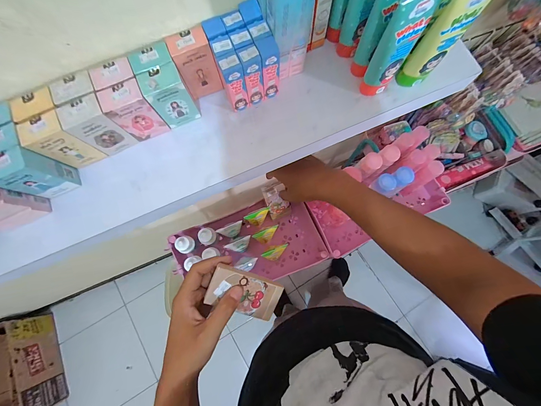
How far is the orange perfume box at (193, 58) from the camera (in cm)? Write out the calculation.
Edge pixels: (182, 30), (207, 95)
Actual size ~ 9.2 cm
Size in the image = sqrt((207 - 182)**2 + (95 - 30)**2) = 70 px
Focal length ~ 250 px
Depth = focal length * actual size / size in the image = 250 * 9.2 / 70 = 32.9 cm
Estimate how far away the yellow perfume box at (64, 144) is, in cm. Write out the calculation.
Edge pixels: (16, 125), (107, 156)
Actual size ~ 12.2 cm
Size in the image = sqrt((107 - 16)**2 + (156 - 125)**2) = 96 px
Depth = focal length * actual size / size in the image = 250 * 12.2 / 96 = 31.8 cm
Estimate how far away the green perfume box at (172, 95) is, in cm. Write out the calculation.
Edge pixels: (153, 67), (183, 124)
Actual size ~ 8.5 cm
Size in the image = sqrt((183 - 153)**2 + (124 - 67)**2) = 64 px
Depth = focal length * actual size / size in the image = 250 * 8.5 / 64 = 33.2 cm
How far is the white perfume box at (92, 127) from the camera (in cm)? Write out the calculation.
Edge pixels: (69, 102), (116, 153)
Actual size ~ 8.8 cm
Size in the image = sqrt((116 - 69)**2 + (153 - 102)**2) = 69 px
Depth = focal length * actual size / size in the image = 250 * 8.8 / 69 = 31.9 cm
